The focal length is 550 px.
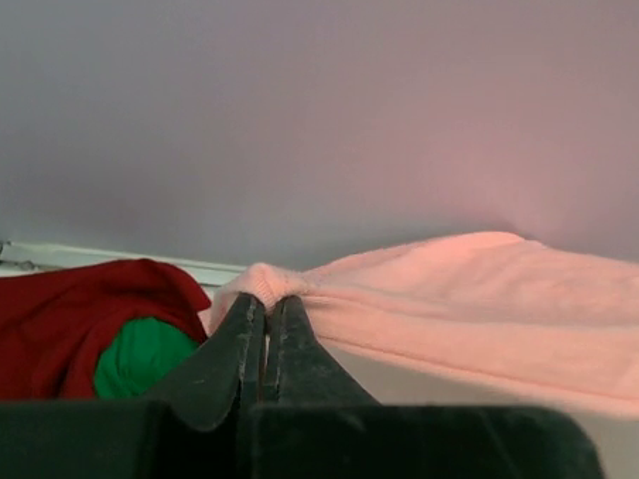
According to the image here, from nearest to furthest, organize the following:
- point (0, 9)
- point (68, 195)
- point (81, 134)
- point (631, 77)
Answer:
point (0, 9)
point (631, 77)
point (81, 134)
point (68, 195)

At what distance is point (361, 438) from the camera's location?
0.033 m

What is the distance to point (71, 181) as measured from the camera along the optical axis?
571 millimetres

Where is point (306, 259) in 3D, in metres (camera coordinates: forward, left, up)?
(0.683, 0.017, -0.024)

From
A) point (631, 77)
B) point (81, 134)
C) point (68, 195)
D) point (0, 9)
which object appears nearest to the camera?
point (0, 9)

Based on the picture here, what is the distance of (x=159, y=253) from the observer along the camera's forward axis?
26.85 inches

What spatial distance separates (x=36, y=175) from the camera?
563 millimetres

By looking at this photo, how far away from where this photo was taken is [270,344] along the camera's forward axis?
0.103m

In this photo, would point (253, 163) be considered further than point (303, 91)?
Yes

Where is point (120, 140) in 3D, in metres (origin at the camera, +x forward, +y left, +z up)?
(0.519, 0.190, 0.094)

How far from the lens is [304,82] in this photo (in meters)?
0.458

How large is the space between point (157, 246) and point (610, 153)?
0.498 m

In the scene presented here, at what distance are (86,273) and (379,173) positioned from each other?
0.356m

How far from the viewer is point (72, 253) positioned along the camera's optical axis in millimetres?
673

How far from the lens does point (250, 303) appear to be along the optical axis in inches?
5.06

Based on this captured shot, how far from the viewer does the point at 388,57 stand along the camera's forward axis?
434 mm

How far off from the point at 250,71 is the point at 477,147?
0.218 metres

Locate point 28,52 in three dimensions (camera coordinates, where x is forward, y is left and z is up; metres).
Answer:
(0.437, 0.237, 0.152)

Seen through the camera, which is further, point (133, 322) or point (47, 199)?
point (47, 199)

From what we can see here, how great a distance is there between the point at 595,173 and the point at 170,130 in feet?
1.334

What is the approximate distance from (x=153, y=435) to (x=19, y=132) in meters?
0.560

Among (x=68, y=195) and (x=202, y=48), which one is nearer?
(x=202, y=48)

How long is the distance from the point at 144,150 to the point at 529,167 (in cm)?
37.0
